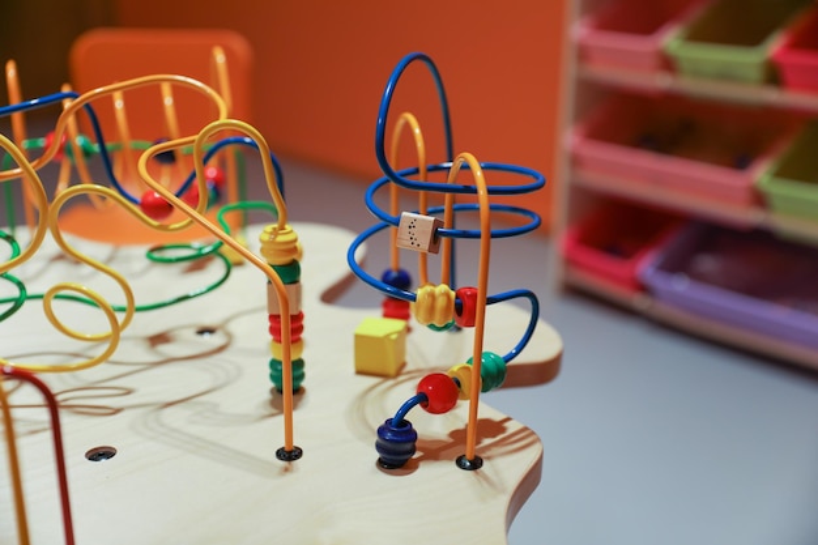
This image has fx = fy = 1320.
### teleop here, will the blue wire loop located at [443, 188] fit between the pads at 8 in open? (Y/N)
Y

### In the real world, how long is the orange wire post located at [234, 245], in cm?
About 22.7 cm.

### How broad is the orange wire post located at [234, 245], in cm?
The orange wire post located at [234, 245]: about 10.0 cm.

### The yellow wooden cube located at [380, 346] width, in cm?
Best guess: 4.1 cm.

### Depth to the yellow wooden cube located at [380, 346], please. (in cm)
It's about 105.0 cm away.

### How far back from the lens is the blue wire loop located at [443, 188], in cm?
Roughly 91.7 cm.

